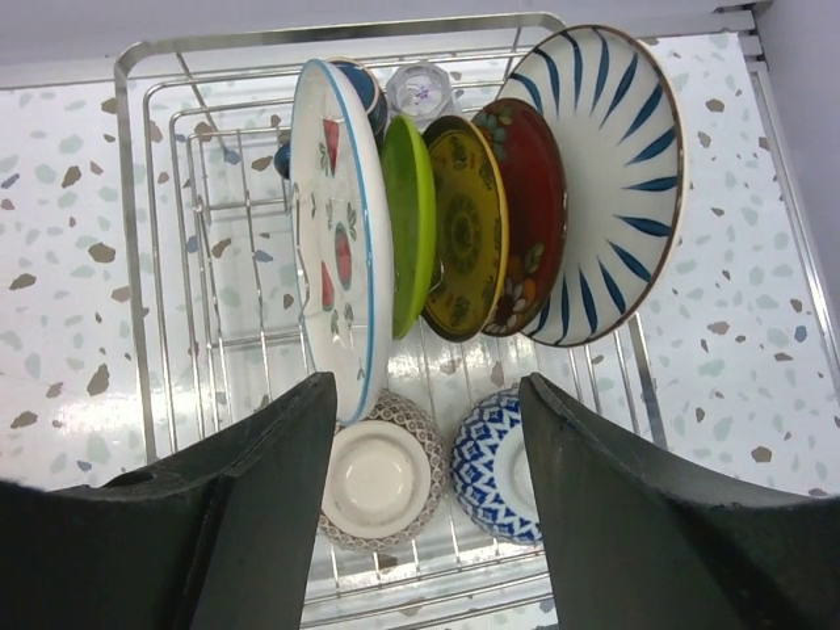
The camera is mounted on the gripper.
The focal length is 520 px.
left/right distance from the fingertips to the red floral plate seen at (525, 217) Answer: right by 6.3 cm
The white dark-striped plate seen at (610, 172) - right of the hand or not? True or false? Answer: true
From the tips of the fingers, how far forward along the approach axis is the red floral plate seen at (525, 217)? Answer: 18.5 cm
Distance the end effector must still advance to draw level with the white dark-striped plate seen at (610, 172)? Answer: 18.6 cm
